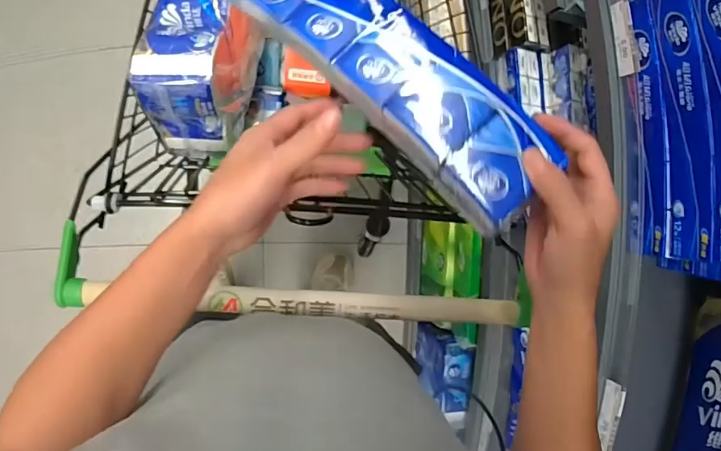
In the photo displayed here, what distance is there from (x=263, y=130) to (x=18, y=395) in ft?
0.863

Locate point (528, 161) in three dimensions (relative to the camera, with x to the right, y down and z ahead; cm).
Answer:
(11.4, -4.6, 32.2)

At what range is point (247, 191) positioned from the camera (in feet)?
1.077

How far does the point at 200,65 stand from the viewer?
56.0 cm

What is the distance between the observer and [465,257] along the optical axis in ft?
3.656

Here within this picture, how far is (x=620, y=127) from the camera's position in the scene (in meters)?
0.586

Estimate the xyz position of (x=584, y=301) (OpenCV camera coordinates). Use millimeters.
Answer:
(161, 46, 328)

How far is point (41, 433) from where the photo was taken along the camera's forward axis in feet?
0.849

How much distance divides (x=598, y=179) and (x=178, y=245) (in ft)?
0.963

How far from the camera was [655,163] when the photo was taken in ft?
1.731

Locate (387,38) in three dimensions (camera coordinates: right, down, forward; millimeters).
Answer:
(23, -136, 346)

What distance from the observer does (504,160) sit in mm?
337

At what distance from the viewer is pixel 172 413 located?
0.285 metres

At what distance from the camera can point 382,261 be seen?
1.469 metres
